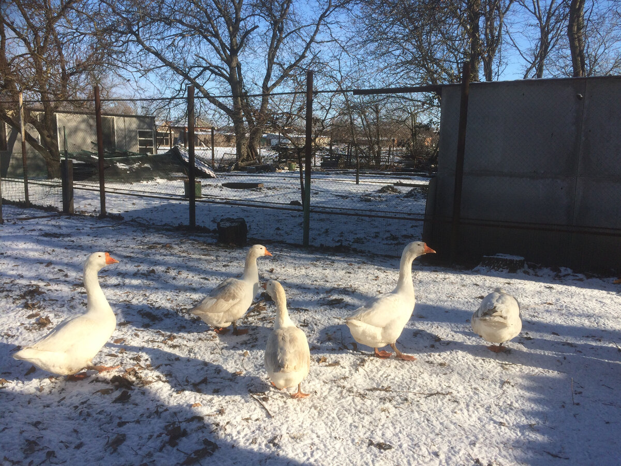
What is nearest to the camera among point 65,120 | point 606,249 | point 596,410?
point 596,410

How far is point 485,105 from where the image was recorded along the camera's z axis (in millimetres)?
6922

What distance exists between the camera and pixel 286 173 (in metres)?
23.8

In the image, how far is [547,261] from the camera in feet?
22.6

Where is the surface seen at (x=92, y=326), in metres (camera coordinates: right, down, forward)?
(-1.71, 0.73, 3.29)

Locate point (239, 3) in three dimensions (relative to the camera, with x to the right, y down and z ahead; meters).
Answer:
(-4.50, -14.47, 26.50)

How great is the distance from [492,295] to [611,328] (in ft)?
5.21

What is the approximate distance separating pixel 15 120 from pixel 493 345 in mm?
17661

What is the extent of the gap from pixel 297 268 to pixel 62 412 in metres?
3.74

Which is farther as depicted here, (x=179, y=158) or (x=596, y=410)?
(x=179, y=158)

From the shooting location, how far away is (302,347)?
10.1 feet

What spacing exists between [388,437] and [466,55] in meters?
13.7

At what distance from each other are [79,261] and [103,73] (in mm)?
15475

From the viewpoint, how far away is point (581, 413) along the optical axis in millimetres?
3029

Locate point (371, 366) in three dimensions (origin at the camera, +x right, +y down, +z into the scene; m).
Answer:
(0.53, 1.17, 3.66)

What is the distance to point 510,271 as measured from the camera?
6371 millimetres

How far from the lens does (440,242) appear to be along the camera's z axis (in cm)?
705

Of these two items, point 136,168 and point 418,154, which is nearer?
point 136,168

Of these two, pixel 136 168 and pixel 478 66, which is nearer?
pixel 478 66

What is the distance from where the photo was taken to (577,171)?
259 inches

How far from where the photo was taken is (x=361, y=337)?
3.56 m

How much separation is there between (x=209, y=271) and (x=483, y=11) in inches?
501

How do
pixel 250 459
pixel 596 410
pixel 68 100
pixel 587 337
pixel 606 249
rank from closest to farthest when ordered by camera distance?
pixel 250 459 → pixel 596 410 → pixel 587 337 → pixel 606 249 → pixel 68 100
